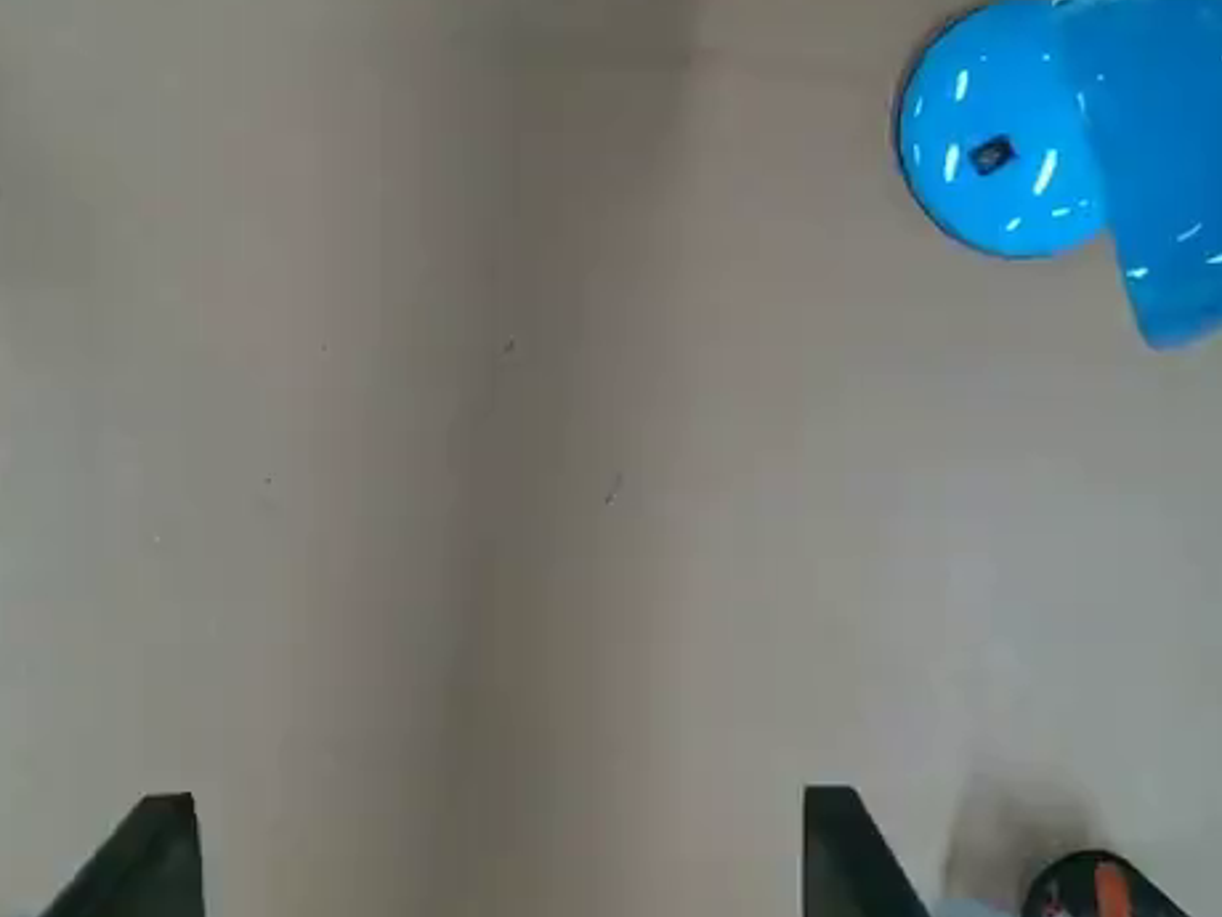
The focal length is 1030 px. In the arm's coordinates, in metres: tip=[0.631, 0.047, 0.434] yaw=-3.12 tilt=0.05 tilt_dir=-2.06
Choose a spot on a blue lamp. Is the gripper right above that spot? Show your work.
Blue lamp: at (1215, 123)
Spot straight below the gripper: (535, 479)
Gap right in the image ≈ 0.175 m
Gap up in the image ≈ 0.124 m
Image right, in the arm's axes = (cos(yaw), sin(yaw)) = (cos(-3.12), sin(-3.12)) = (-1.000, -0.022)
Image up, in the arm's axes = (-sin(yaw), cos(yaw)) = (0.022, -1.000)
Move = gap right × image right + gap up × image up = 0.175 × (-1.000, -0.022) + 0.124 × (0.022, -1.000) = (-0.172, -0.128) m
Goal = tip + move = (0.631, 0.047) + (-0.172, -0.128) = (0.459, -0.081) m
Distance to move = √((-0.172)² + (-0.128)²) = 0.214 m
Lined up (within 0.02 m)? 0.214 ≥ 0.02, so no
